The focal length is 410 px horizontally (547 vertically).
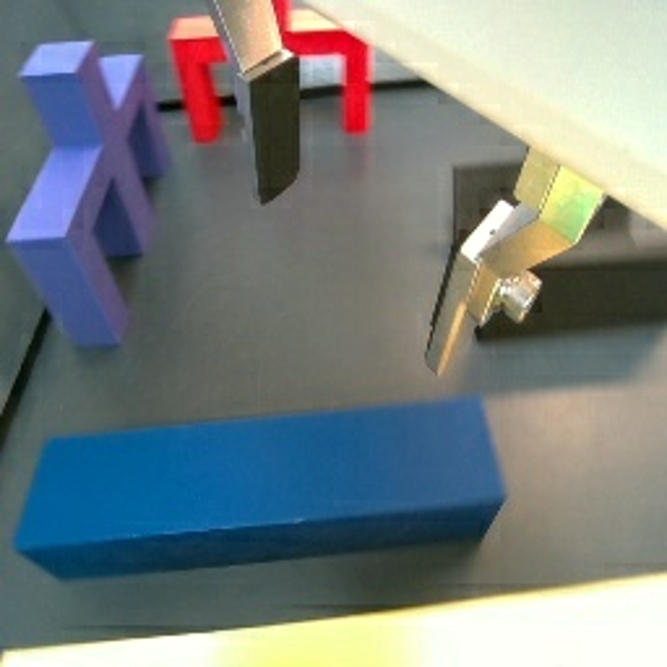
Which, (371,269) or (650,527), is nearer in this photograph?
(650,527)

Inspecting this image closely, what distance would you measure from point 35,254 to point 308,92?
262mm

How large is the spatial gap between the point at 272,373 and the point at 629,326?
0.214 metres

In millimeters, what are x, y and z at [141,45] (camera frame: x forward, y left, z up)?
(380, 173, 205)

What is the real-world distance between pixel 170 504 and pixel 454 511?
116mm

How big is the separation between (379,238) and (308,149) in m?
0.102

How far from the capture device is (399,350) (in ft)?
0.801

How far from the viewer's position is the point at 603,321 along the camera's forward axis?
9.31 inches

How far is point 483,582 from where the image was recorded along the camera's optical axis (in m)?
0.182

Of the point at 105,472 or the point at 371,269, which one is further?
the point at 371,269

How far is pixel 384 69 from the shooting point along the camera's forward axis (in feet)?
1.270

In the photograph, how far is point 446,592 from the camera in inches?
7.11

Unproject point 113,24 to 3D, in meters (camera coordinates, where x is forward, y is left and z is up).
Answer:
(0.376, 0.198, 0.218)

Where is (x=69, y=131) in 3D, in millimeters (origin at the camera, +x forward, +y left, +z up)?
(236, 150, 90)

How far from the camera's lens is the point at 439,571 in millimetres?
185

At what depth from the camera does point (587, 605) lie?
12.8cm

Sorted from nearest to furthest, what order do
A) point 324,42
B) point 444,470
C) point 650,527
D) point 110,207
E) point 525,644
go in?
point 525,644
point 444,470
point 650,527
point 110,207
point 324,42

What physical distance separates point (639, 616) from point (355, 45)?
31.0cm

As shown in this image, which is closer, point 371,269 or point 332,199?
point 371,269

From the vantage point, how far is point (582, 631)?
125 mm

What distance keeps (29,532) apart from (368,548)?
14.2 cm

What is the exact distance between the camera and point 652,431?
0.699ft

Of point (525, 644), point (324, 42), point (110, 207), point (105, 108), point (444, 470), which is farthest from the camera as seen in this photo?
point (324, 42)
